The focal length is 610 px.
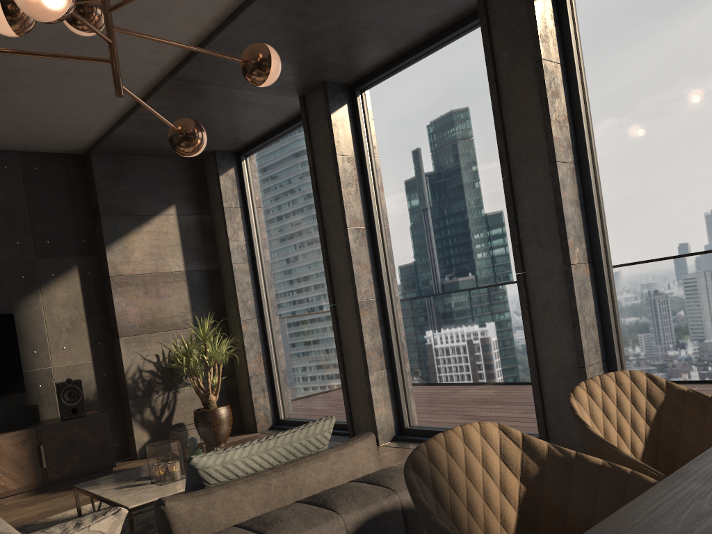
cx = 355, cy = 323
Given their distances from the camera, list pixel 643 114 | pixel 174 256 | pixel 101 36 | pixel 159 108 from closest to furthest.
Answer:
pixel 101 36, pixel 643 114, pixel 159 108, pixel 174 256

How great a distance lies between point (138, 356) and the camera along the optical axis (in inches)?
239

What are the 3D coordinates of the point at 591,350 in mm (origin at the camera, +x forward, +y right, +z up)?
(3628, 1391, -162)

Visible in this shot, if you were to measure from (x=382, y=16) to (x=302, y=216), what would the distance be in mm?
2249

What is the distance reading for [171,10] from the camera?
3.67m

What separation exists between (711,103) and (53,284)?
5.44m

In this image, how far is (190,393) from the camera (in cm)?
639

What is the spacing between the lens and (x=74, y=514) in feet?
13.8

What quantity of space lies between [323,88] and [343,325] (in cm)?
195

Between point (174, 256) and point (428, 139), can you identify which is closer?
point (428, 139)

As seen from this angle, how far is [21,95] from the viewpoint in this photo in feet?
14.9

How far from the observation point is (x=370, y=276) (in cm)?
512

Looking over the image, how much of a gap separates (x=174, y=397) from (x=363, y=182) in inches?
116

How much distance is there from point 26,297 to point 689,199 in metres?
5.38

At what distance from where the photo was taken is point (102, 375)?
19.8 ft

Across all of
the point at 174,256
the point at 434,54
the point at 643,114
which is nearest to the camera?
the point at 643,114

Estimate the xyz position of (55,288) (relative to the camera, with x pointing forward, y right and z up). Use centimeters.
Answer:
(581, -284, 33)

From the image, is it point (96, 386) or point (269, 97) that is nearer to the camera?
point (269, 97)

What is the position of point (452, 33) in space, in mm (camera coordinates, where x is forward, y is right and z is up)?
(4299, 679, 2027)

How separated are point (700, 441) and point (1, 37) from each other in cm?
420

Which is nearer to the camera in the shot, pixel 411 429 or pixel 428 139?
pixel 428 139

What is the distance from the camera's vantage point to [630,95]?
3.48 m

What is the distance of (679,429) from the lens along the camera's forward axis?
1.75 meters
